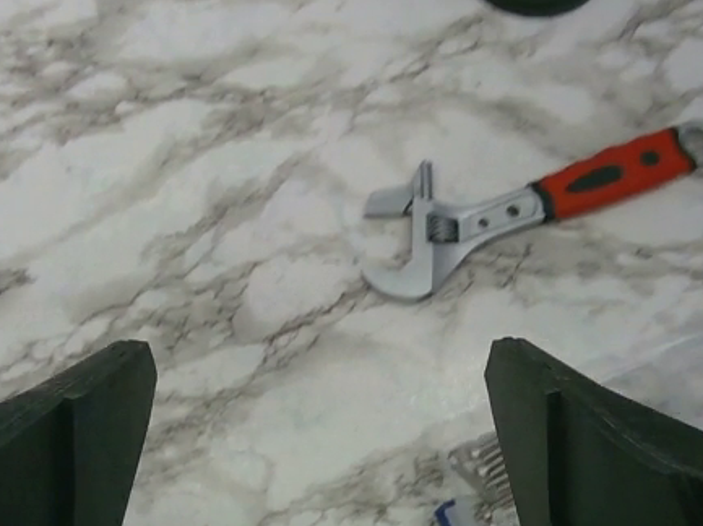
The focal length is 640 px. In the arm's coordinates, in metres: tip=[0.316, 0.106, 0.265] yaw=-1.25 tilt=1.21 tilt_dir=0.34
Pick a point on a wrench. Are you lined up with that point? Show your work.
Wrench: pixel (642, 164)
Where the gripper would land if lowered vertically: (359, 441)
Gap right in the picture ≈ 0.189 m
Gap up in the picture ≈ 0.169 m
Picture right, in the arm's axes = (cos(yaw), sin(yaw)) = (cos(-1.25), sin(-1.25)) = (0.315, -0.949)
Picture up, in the arm's axes = (-sin(yaw), cos(yaw)) = (0.949, 0.315)
Move = gap right · picture right + gap up · picture up = 0.189 · (0.315, -0.949) + 0.169 · (0.949, 0.315) = (0.220, -0.126) m
Target = tip + move = (0.316, 0.106) + (0.220, -0.126) = (0.536, -0.020) m
Length of the move = √(0.220² + (-0.126)²) = 0.254 m
Lined up (within 0.02 m)? 0.254 ≥ 0.02, so no
